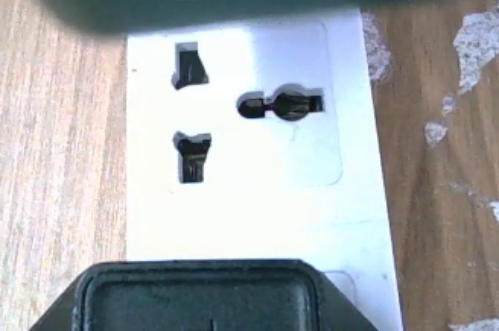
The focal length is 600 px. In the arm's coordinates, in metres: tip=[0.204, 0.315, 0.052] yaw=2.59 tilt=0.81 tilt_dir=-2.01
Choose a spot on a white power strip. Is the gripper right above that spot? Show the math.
White power strip: pixel (225, 182)
Spot straight below the gripper: (203, 305)
Offset right in the picture ~ 0.002 m
Offset up in the picture ~ 0.023 m
Picture right, in the arm's axes = (cos(yaw), sin(yaw)) = (cos(2.59), sin(2.59)) = (-0.852, 0.524)
Picture up, in the arm's axes = (-sin(yaw), cos(yaw)) = (-0.524, -0.852)
Move = offset right * picture right + offset up * picture up = 0.002 * (-0.852, 0.524) + 0.023 * (-0.524, -0.852) = (-0.014, -0.019) m
Goal = tip + move = (0.204, 0.315) + (-0.014, -0.019) = (0.190, 0.296) m
Distance to move = sqrt((-0.014)**2 + (-0.019)**2) = 0.024 m
Lined up (within 0.02 m)? 0.024 >= 0.02, so no
